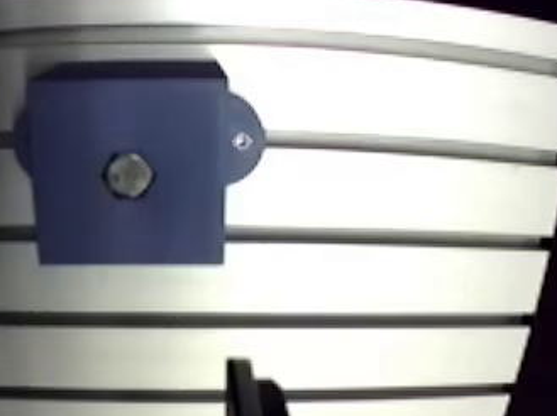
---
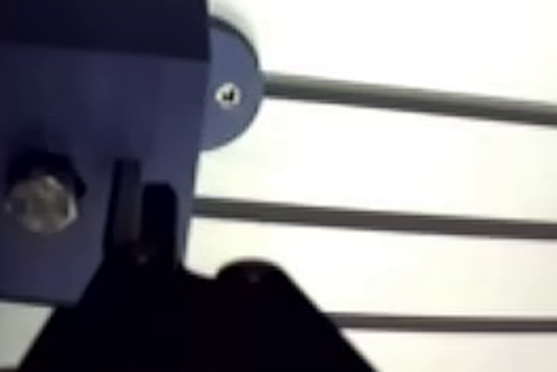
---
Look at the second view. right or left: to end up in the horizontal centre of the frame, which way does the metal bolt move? Right
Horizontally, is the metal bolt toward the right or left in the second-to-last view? Left
